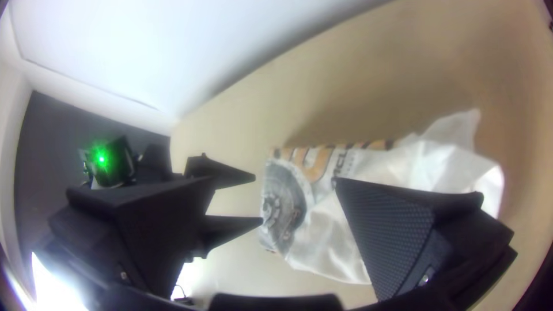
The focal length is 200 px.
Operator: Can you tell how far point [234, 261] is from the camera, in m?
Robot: 0.335
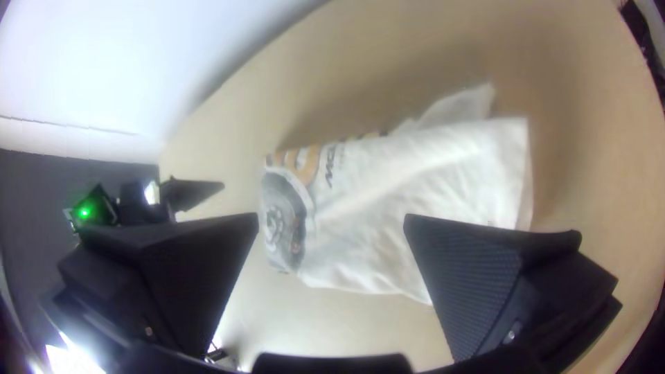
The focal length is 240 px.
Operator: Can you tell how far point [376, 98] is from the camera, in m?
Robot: 0.269
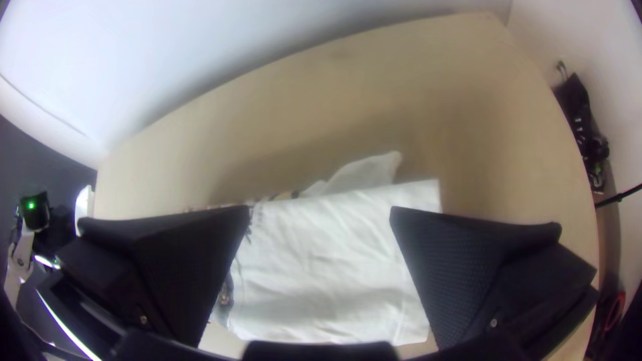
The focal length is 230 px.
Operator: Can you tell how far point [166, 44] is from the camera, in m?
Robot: 0.449
